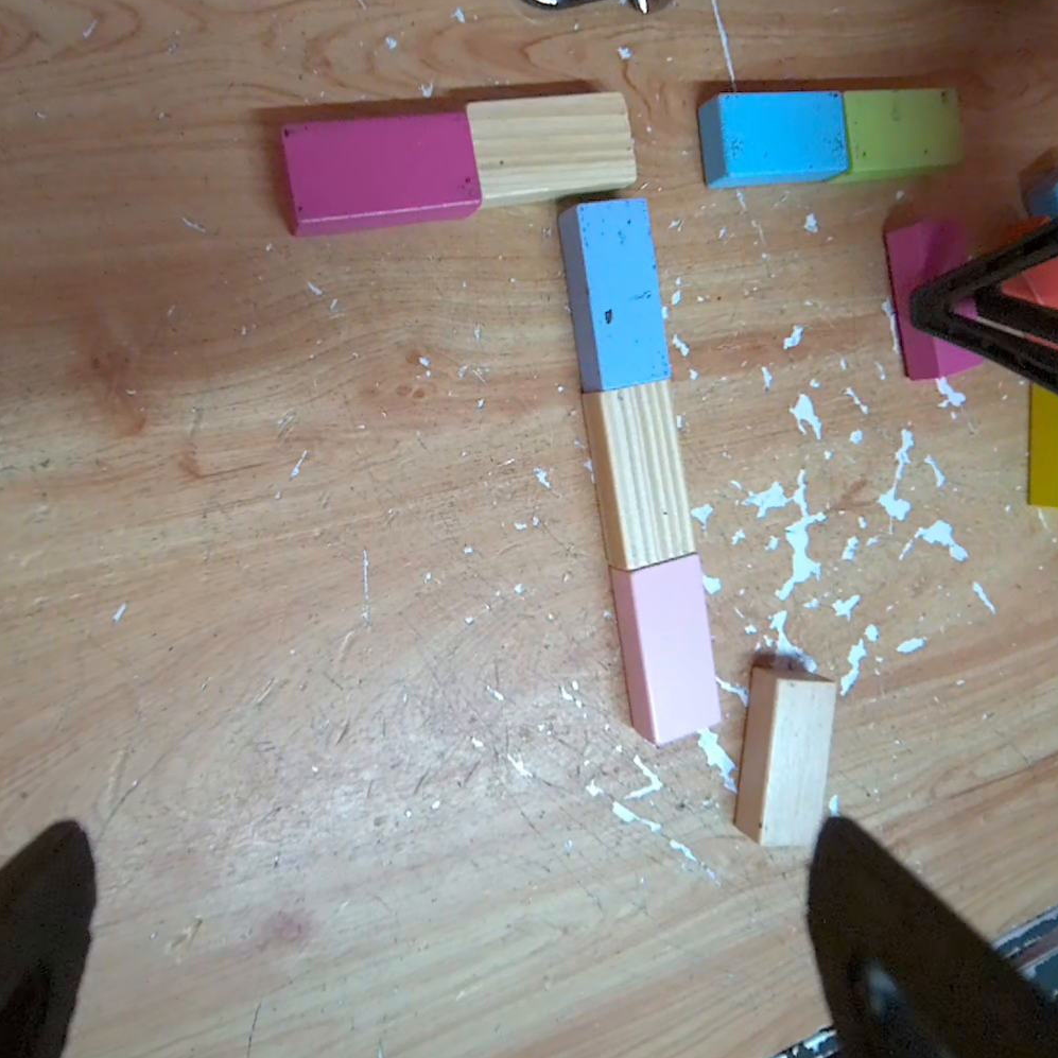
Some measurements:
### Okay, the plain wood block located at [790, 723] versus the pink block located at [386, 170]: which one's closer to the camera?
I'd say the pink block.

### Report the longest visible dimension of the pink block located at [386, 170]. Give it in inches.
2.3 inches, roughly.

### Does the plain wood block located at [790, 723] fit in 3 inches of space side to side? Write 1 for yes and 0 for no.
1

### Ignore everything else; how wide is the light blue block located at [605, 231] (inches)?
1.3 inches, roughly.

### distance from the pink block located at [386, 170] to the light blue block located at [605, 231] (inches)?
They're about 3.1 inches apart.

